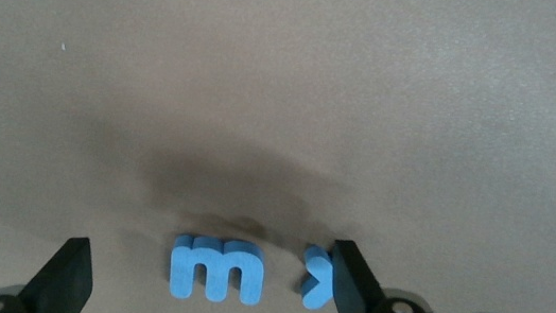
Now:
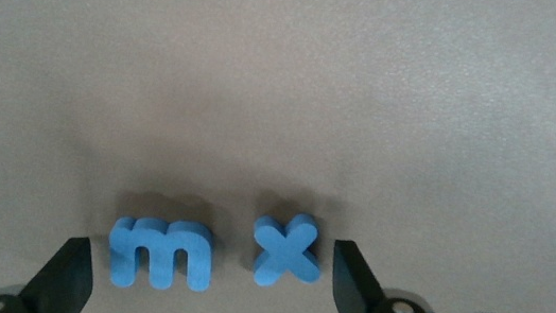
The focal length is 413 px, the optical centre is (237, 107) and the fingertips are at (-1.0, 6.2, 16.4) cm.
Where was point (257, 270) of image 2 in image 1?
[306, 294]
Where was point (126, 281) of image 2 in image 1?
[184, 293]
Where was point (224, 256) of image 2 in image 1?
[275, 275]
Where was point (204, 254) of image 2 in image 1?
[257, 272]
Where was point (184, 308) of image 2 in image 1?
out of view
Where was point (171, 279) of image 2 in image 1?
[225, 293]
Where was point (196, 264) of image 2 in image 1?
[249, 281]
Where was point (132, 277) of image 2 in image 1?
[189, 290]
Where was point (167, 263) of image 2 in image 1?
[222, 279]
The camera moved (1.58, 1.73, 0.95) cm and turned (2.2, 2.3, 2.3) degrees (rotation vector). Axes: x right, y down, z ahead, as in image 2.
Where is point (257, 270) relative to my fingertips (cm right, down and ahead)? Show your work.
In image 1: (306, 294)
Lens distortion: small
Without the rotation = (306, 294) rotated by (-2.2, -2.3, -2.3) degrees = (298, 310)
Parallax in x = 298 - 257 = 41 px
Pixels from centre = 298 - 237 = 61 px
Depth = (focal length * move right - pixels from centre * move ahead) / parallax = (413 * 1.58 - 61 * 0.95) / 41 = (652.54 - 57.95) / 41 = 594.59 / 41 = 14.5 cm
Right of the camera = (x - centre x) * depth / focal length = (257 - 237) * 14.5 / 413 = 0.7 cm
Down from the camera = (y - centre y) * depth / focal length = (270 - 107) * 14.5 / 413 = 5.7 cm
From the fingertips = (right, down, depth) - fingertips = (0.7, 5.7, 14.5) - (-1.0, 6.2, 16.4) = (1.7, -0.5, -1.9) cm
Between the fingers? yes
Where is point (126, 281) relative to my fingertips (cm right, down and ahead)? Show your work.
In image 1: (184, 293)
Lens distortion: small
Without the rotation = (184, 293) rotated by (-2.2, -2.3, -2.3) degrees = (174, 316)
Parallax in x = 174 - 126 = 48 px
Pixels from centre = 174 - 237 = -63 px
Depth = (focal length * move right - pixels from centre * move ahead) / parallax = (413 * 1.58 - (-63) * 0.95) / 48 = (652.54 - (-59.85)) / 48 = 712.39 / 48 = 14.8 cm
Right of the camera = (x - centre x) * depth / focal length = (126 - 237) * 14.8 / 413 = -4.0 cm
Down from the camera = (y - centre y) * depth / focal length = (281 - 107) * 14.8 / 413 = 6.2 cm
From the fingertips = (right, down, depth) - fingertips = (-4.0, 6.2, 14.8) - (-1.0, 6.2, 16.4) = (-3.0, 0.0, -1.6) cm
Between the fingers? maybe
